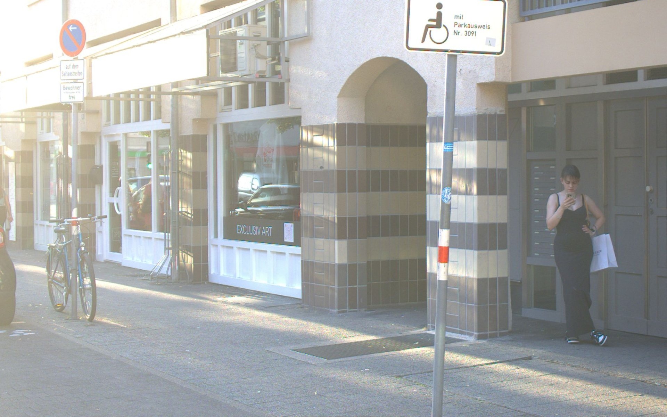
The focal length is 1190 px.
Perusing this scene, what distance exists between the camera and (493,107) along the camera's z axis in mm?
10611

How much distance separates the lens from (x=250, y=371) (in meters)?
9.83

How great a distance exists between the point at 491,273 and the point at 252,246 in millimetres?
5318

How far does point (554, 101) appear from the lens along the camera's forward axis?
11848 millimetres

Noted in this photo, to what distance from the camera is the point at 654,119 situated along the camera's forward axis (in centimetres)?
1074

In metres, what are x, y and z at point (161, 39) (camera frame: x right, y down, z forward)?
(-2.20, -2.13, 15.44)

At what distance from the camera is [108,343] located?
37.7 feet

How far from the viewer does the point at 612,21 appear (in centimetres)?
1116

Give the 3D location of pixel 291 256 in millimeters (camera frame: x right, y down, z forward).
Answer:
(-486, 636, 14540)

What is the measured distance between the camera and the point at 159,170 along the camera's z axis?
18.5 meters

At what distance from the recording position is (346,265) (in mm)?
12752

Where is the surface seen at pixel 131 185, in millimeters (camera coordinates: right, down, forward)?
(-3250, -299, 19369)

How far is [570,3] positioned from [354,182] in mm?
2959

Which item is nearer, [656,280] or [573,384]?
[573,384]

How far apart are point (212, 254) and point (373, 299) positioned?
13.1 feet

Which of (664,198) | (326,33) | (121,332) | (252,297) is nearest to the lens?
(664,198)

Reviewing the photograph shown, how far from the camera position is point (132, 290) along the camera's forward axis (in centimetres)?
1614

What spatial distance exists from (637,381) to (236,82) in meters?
6.25

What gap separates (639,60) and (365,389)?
324 centimetres

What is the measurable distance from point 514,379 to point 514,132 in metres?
2.63

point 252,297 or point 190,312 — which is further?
point 252,297

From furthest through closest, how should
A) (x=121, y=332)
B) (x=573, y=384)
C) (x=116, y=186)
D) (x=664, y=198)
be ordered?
1. (x=116, y=186)
2. (x=121, y=332)
3. (x=664, y=198)
4. (x=573, y=384)

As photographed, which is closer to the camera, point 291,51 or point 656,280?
point 656,280
